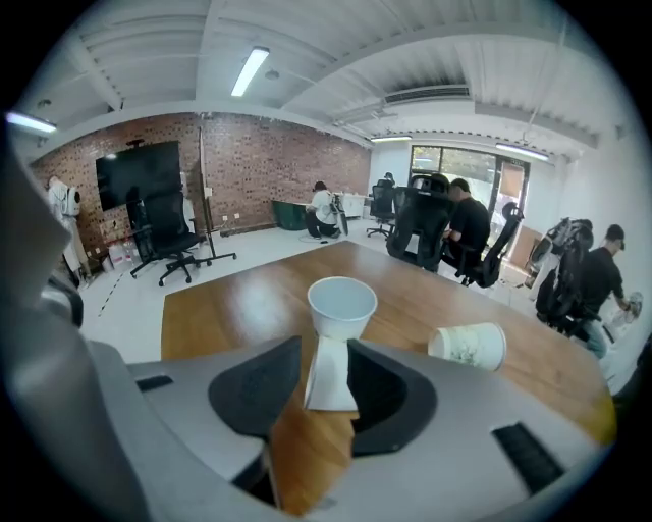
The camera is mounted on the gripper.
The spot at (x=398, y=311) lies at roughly 27 centimeters from the camera.
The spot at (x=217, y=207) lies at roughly 261 centimeters from the camera.
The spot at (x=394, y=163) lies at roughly 424 centimeters from the camera.
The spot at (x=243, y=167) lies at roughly 263 centimeters from the camera.
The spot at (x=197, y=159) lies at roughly 202 centimeters from the camera.
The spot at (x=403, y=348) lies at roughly 20 centimeters from the camera.
